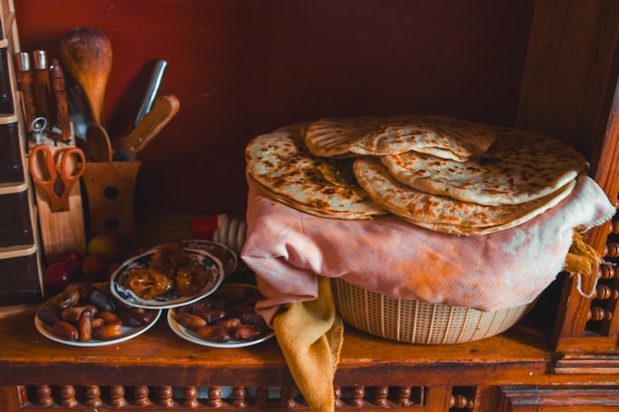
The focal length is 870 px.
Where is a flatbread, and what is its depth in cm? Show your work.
Position in the image: (446, 206)
Edges: (359, 183), (553, 206)
Size in pixels = √((553 − 359)² + (206 − 183)²) = 195 px
Real size ≈ 22.8 cm
Distance = focal length × real size / size in pixels = 870 × 22.8 / 195 = 101.7 cm
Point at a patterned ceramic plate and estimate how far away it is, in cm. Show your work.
Position in the image: (169, 295)
Edges: (111, 288), (224, 273)
Size in pixels = √((224 − 111)² + (288 − 273)²) = 114 px
Real size ≈ 15.5 cm
Distance = focal length × real size / size in pixels = 870 × 15.5 / 114 = 118.3 cm
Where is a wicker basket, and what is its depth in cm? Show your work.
Position in the image: (419, 317)
Edges: (336, 305), (512, 325)
Size in pixels = √((512 − 336)² + (325 − 305)²) = 177 px
Real size ≈ 22.1 cm
Distance = focal length × real size / size in pixels = 870 × 22.1 / 177 = 108.6 cm
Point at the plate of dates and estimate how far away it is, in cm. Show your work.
Position in the image: (91, 317)
Edges: (35, 315), (158, 318)
Size in pixels = √((158 − 35)² + (318 − 315)²) = 123 px
Real size ≈ 15.9 cm
Distance = focal length × real size / size in pixels = 870 × 15.9 / 123 = 112.5 cm
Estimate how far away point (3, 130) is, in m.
1.083
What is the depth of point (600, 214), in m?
1.025
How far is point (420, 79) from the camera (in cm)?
130.9
